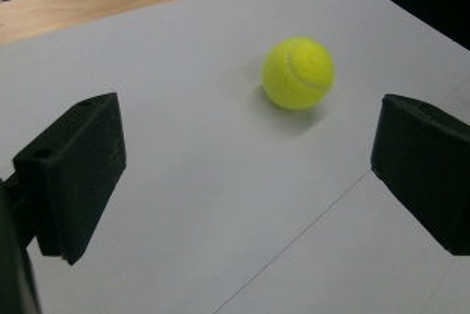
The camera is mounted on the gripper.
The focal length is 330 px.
Input: Before the grasp: does the tennis ball fit within a 2in grip aperture? Yes or no?
Output: No.
